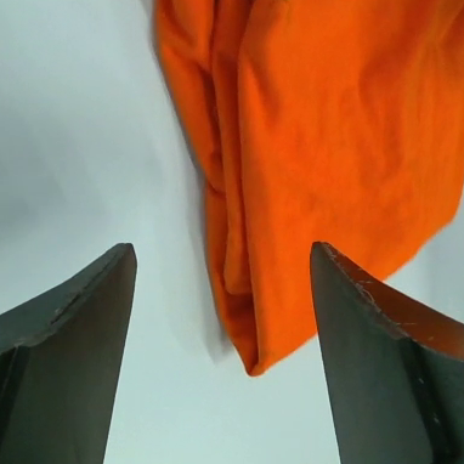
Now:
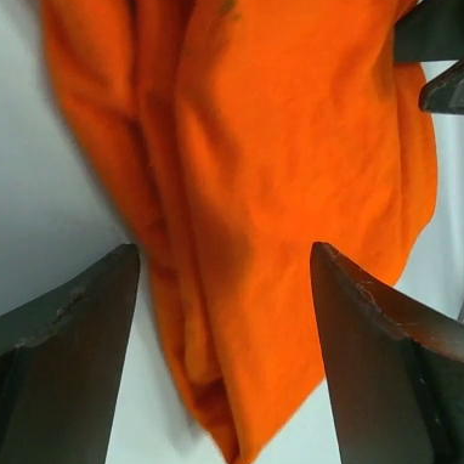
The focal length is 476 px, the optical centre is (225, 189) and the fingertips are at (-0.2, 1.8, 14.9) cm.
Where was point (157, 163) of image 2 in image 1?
[220, 105]
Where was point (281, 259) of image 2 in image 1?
[307, 202]
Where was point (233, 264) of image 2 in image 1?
[268, 191]
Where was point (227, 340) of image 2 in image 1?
[258, 253]
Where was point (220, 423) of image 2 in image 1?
[246, 334]
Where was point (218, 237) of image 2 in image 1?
[259, 170]
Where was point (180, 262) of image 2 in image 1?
[228, 186]
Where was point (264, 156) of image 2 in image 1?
[299, 114]
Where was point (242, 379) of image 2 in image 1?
[266, 291]
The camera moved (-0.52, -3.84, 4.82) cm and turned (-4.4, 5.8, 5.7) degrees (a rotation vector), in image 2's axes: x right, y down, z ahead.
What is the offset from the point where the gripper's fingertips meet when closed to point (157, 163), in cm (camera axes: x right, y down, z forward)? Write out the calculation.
In image 1: (220, 105)
Lens distortion: small
Corrected for the turn = (220, 105) rotated by (4.4, -5.8, -5.7) degrees = (161, 69)
Disparity in y = 69 - 163 = -94 px
Pixels from centre = 69 - 189 = -120 px
Depth = (focal length × move down - pixels from centre × move ahead) / disparity = (476 × (-3.84) - (-120) × 4.82) / (-94) = (-1827.84 - (-578.4)) / (-94) = -1249.44 / (-94) = 13.3 cm
Right of the camera = (x - centre x) × depth / focal length = (157 - 225) × 13.3 / 476 = -1.9 cm
Down from the camera = (y - centre y) × depth / focal length = (163 - 189) × 13.3 / 476 = -0.7 cm
From the fingertips = (right, down, depth) - fingertips = (-1.9, -0.7, 13.3) - (-0.2, 1.8, 14.9) = (-1.7, -2.5, -1.6) cm
Would the fingertips close on that exact spot? no
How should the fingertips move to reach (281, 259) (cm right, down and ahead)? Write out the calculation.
In image 1: (307, 202)
Lens distortion: small
Corrected for the turn = (307, 202) rotated by (4.4, -5.8, -5.7) degrees = (257, 160)
Disparity in y = 160 - 259 = -99 px
Pixels from centre = 160 - 189 = -29 px
Depth = (focal length × move down - pixels from centre × move ahead) / disparity = (476 × (-3.84) - (-29) × 4.82) / (-99) = (-1827.84 - (-139.78)) / (-99) = -1688.06 / (-99) = 17.1 cm
Right of the camera = (x - centre x) × depth / focal length = (281 - 225) × 17.1 / 476 = 2.0 cm
Down from the camera = (y - centre y) × depth / focal length = (259 - 189) × 17.1 / 476 = 2.5 cm
From the fingertips = (right, down, depth) - fingertips = (2.0, 2.5, 17.1) - (-0.2, 1.8, 14.9) = (2.2, 0.7, 2.2) cm
Would the fingertips close on that exact spot? no
